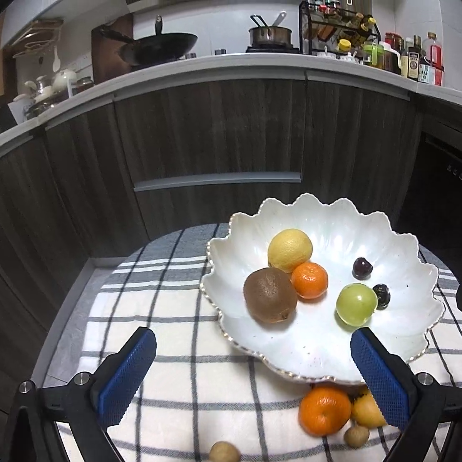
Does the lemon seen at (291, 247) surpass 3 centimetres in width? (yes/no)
Yes.
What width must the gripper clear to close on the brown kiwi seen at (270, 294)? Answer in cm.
Around 5 centimetres, I'd say.
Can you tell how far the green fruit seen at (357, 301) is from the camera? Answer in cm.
The depth is 23 centimetres.
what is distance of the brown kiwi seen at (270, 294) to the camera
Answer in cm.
It's about 24 centimetres away.
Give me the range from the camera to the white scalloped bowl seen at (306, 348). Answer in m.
Roughly 0.24 metres from the viewpoint.
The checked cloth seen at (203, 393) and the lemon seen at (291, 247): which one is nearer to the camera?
The checked cloth, I think.
